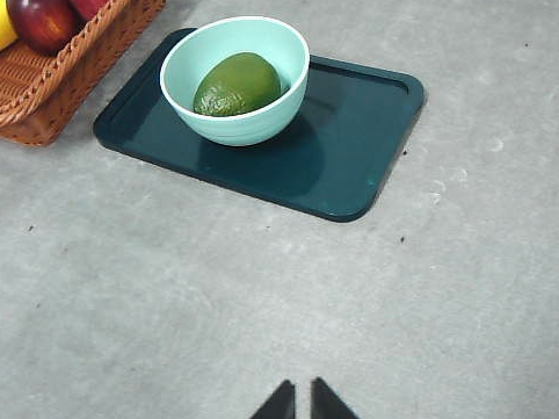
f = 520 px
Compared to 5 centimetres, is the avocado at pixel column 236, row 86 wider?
Yes.

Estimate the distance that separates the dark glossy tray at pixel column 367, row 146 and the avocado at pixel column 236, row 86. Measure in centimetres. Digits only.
11.6

